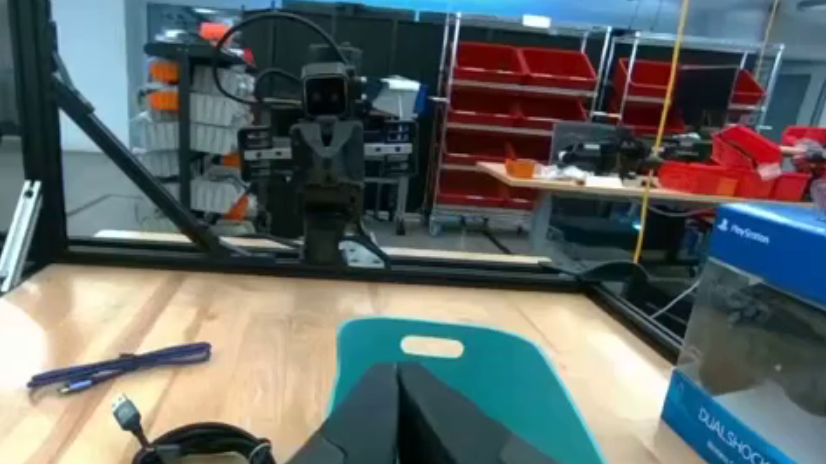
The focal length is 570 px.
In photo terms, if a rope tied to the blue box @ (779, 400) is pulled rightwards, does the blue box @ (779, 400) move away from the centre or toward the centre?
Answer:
away from the centre
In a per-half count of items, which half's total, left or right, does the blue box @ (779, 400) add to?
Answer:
right
